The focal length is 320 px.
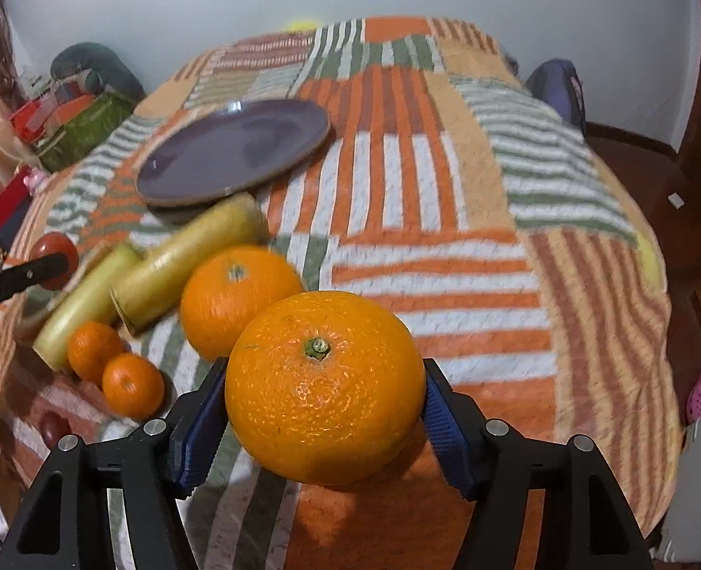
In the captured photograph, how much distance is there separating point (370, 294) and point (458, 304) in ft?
0.152

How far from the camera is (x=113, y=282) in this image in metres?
0.166

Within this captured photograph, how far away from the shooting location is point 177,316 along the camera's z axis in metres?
0.170

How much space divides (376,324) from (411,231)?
0.361 feet

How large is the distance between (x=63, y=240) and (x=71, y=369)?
0.351ft

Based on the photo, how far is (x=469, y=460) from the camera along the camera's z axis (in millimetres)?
64

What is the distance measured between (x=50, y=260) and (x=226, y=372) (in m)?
0.196

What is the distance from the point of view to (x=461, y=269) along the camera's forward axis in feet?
0.554

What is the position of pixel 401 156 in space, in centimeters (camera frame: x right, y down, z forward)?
(4.1, -9.9, 23.2)

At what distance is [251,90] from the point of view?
41.0cm

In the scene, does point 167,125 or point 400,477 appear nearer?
point 400,477

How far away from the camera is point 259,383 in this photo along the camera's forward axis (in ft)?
0.274

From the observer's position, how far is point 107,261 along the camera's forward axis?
0.562ft

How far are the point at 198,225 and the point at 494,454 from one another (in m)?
0.183

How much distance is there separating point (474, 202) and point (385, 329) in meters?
0.143

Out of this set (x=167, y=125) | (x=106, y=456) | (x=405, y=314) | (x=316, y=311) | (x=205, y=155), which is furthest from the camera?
(x=167, y=125)

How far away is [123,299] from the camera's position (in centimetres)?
14.8

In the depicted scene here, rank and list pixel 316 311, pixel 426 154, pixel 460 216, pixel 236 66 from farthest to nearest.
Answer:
1. pixel 236 66
2. pixel 426 154
3. pixel 460 216
4. pixel 316 311

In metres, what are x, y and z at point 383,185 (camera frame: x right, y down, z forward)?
(0.024, -0.070, 0.217)

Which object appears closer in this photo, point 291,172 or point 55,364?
point 55,364

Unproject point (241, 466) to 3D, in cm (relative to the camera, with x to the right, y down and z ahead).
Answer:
(-4.7, 8.1, 11.9)

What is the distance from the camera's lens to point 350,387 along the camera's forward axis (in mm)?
81

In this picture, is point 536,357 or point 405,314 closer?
point 536,357
